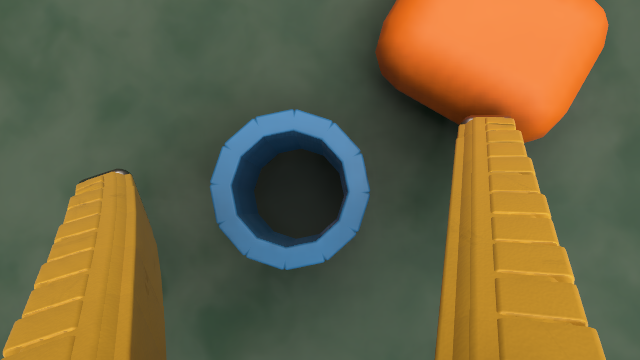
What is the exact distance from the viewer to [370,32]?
0.661ft

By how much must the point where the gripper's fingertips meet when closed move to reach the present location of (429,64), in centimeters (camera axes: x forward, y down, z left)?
(-0.9, -4.1, -4.9)

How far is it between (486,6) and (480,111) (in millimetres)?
37

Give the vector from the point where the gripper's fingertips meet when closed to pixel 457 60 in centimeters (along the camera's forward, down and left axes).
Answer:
(-1.3, -4.1, -5.8)

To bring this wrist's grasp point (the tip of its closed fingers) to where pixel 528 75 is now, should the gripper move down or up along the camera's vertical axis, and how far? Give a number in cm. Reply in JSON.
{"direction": "up", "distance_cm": 3.5}

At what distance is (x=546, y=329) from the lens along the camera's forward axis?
0.217 feet

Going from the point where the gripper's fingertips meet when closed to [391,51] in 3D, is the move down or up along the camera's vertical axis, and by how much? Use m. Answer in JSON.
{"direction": "up", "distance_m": 0.047}

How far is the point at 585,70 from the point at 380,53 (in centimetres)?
7.6

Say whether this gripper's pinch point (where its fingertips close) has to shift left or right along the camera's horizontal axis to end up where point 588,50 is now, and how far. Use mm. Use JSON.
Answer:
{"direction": "right", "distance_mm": 106}

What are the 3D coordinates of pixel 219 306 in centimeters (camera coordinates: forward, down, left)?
(19.4, 5.7, 4.6)

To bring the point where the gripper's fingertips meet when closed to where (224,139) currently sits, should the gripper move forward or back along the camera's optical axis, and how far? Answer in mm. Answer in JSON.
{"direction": "forward", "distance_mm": 31}

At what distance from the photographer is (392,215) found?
0.640 feet

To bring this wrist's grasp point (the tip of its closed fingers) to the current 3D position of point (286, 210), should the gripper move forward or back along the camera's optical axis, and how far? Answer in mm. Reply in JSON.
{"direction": "forward", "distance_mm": 28}

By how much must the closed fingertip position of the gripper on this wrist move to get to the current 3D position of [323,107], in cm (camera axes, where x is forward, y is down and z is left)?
(3.1, -3.2, -1.0)

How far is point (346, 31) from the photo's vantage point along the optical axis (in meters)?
0.202

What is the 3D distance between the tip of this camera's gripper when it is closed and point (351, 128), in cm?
4.4

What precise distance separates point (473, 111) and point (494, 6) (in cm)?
3.8

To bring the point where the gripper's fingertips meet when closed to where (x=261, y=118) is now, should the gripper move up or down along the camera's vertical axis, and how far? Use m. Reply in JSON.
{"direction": "up", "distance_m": 0.020}

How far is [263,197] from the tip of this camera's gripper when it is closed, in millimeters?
36

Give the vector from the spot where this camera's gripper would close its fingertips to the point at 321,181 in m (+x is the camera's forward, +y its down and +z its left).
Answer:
(0.029, 0.003, -0.009)
